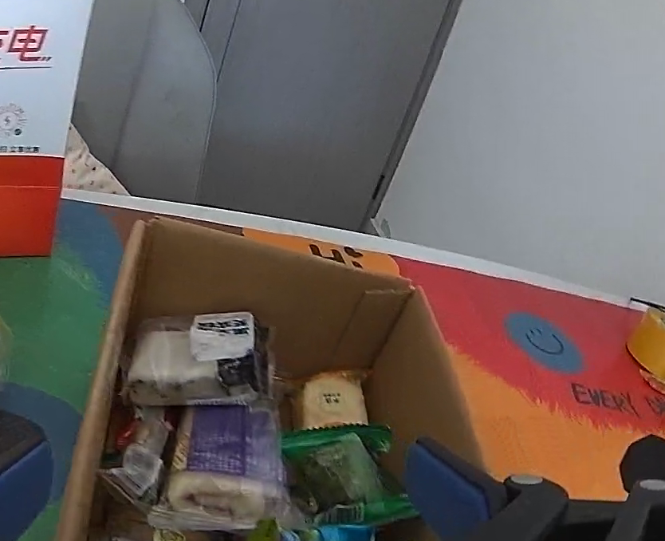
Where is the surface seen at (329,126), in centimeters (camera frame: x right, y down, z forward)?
(-0.1, -50.0, 203.5)

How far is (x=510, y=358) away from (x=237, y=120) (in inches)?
63.23

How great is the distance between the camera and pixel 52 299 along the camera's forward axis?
1.178ft

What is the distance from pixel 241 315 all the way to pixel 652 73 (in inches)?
46.86

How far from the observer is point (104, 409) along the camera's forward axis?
0.183 meters

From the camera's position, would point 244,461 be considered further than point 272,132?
No

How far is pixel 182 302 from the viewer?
0.307 meters

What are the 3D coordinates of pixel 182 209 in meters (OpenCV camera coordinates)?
(-0.135, -0.056, 0.524)

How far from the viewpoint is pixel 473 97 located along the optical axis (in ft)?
5.780

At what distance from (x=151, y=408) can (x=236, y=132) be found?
5.878ft

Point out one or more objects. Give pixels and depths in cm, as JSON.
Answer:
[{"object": "open cardboard box", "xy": [278, 281], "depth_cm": 31.1}, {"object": "black-and-white packet", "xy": [206, 357], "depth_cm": 26.4}, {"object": "purple packet", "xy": [230, 448], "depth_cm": 23.8}]

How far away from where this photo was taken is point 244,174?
6.739ft

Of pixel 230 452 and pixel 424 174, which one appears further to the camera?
pixel 424 174

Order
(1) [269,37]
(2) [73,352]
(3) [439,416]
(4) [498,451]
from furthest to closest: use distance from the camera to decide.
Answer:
(1) [269,37], (4) [498,451], (2) [73,352], (3) [439,416]

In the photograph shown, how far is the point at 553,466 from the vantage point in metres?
0.404

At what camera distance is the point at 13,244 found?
0.372m

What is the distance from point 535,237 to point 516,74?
0.487m

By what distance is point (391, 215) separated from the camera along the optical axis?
2.154 meters
